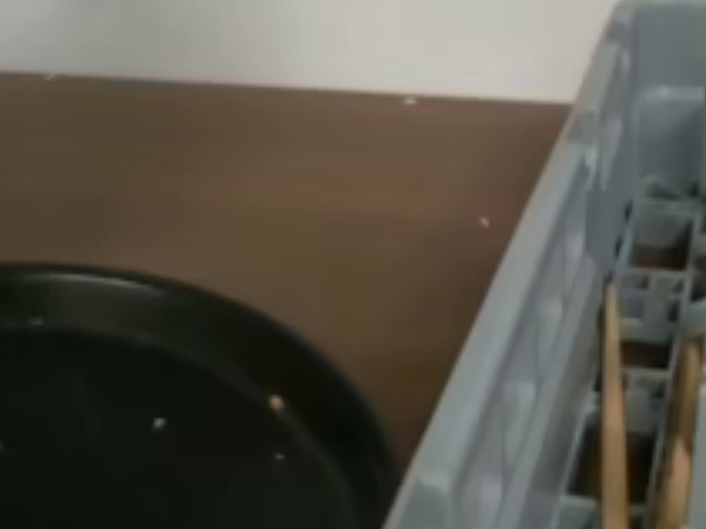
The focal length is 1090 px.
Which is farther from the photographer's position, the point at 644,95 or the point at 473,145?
the point at 473,145

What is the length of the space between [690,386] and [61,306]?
24.5 centimetres

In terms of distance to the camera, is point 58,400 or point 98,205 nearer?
point 58,400

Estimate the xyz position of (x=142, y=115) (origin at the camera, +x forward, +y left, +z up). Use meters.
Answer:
(0.661, 0.120, 0.088)

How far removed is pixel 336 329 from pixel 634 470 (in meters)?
0.147

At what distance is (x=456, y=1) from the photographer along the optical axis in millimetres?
622

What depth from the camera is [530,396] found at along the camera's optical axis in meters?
0.283

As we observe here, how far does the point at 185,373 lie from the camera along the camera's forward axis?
1.366 feet

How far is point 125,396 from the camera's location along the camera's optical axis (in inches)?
16.34

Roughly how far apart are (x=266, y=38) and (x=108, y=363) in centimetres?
30.0

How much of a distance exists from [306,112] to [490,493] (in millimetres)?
432

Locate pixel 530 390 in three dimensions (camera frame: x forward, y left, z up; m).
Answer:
(0.283, -0.047, -0.033)

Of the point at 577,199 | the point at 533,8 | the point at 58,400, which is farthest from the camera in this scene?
the point at 533,8

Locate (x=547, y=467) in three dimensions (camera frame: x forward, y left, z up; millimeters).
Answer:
(303, -55, -57)

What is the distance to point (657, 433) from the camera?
0.352m

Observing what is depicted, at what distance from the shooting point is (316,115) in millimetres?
643

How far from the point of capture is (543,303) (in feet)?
0.961

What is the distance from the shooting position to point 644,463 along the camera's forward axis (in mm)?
348

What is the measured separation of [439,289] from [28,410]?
6.57 inches

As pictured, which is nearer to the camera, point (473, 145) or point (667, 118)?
point (667, 118)

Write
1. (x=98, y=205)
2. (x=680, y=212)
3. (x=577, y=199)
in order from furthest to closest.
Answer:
(x=98, y=205)
(x=680, y=212)
(x=577, y=199)

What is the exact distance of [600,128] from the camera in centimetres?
38.0

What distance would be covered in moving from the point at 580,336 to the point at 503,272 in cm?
7.9
